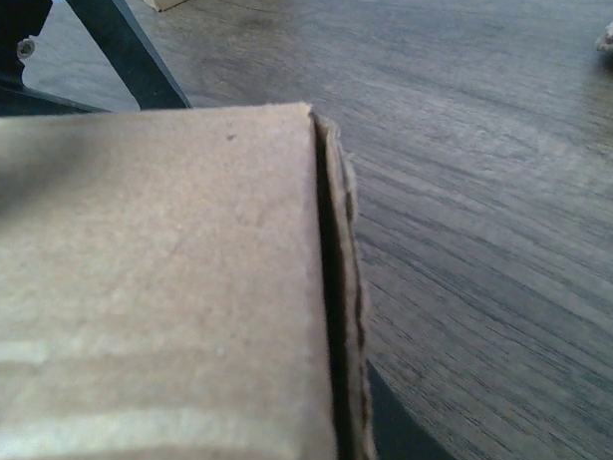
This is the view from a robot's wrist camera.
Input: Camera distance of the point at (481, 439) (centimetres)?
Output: 10.1 centimetres
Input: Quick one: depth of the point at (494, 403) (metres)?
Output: 0.105 metres
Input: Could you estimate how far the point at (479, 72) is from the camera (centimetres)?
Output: 19.8 centimetres
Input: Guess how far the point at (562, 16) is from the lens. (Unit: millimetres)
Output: 213 millimetres
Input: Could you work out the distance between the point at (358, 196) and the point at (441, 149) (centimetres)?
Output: 4.3 centimetres
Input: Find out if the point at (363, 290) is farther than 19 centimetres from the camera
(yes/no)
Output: no
